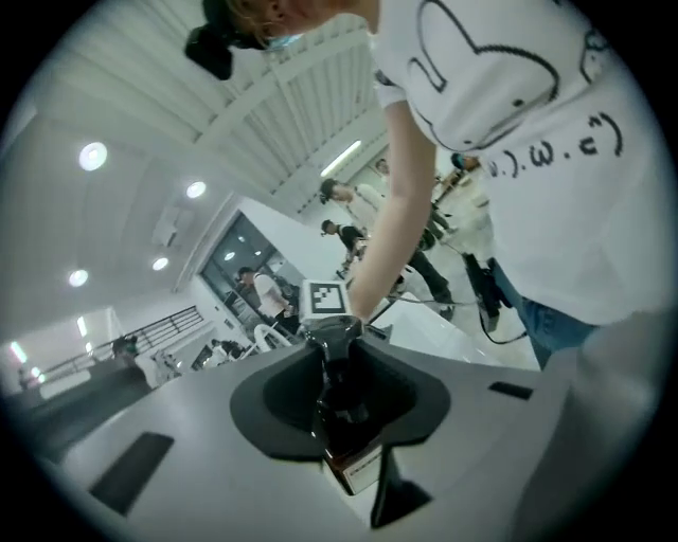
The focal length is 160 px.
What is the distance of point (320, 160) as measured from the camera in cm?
295.9

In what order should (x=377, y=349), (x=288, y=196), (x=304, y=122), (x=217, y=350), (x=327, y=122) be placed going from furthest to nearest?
(x=217, y=350), (x=288, y=196), (x=327, y=122), (x=304, y=122), (x=377, y=349)

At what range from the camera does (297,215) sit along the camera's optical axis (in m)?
4.21

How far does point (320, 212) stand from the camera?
4.58 metres

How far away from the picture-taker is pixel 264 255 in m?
4.88

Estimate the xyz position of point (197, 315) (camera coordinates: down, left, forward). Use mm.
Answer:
(1782, 4969, 4490)

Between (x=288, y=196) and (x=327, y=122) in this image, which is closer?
(x=327, y=122)

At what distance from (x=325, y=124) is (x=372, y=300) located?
312.4 centimetres

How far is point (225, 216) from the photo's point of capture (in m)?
4.44

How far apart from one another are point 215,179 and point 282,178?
5.015ft

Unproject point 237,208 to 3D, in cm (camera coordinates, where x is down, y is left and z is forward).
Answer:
(-187.7, 316.1, 446.3)

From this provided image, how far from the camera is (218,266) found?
16.111ft

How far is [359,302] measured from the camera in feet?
0.91

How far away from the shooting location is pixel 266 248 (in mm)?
4852

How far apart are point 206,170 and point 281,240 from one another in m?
3.50

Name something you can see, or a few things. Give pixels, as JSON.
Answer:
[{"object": "dark soap dispenser", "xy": [340, 409]}]

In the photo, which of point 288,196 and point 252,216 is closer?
point 288,196

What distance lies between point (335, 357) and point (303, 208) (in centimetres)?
486.4
